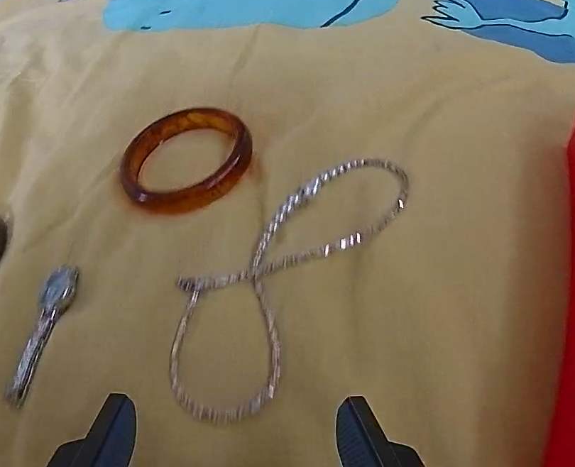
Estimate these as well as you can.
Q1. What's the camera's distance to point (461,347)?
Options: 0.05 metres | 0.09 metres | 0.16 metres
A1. 0.16 metres

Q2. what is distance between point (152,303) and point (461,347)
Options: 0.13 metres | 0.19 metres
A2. 0.13 metres

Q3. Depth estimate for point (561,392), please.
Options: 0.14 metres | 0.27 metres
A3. 0.14 metres

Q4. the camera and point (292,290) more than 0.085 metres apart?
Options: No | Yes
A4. Yes

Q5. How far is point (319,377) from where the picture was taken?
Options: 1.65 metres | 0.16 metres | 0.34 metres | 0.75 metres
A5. 0.16 metres

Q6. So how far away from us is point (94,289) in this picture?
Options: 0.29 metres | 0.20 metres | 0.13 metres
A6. 0.20 metres

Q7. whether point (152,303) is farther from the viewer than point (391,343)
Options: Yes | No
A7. Yes

